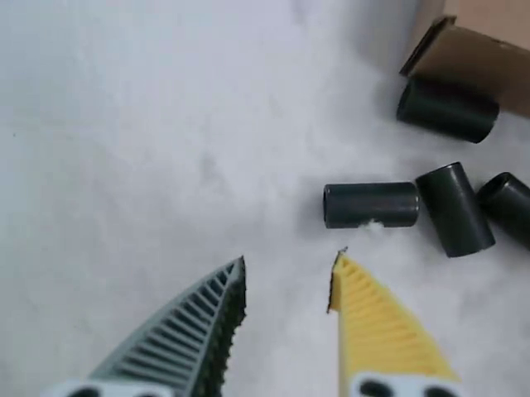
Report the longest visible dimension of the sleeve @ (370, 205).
35 mm

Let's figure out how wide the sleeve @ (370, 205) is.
15 mm

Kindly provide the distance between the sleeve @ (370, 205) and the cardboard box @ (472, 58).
63 mm

